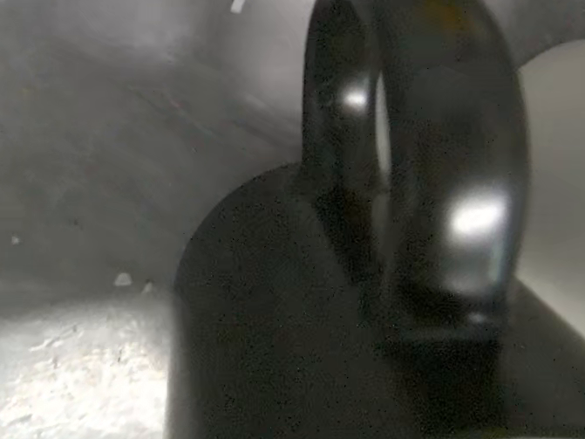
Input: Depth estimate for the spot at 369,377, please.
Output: 7.3 cm
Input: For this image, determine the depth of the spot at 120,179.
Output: 15.1 cm
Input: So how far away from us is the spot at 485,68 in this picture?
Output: 7.2 cm
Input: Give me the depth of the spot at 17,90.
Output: 13.7 cm
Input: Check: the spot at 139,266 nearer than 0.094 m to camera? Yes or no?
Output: no
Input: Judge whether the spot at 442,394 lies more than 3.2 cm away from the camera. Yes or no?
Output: yes
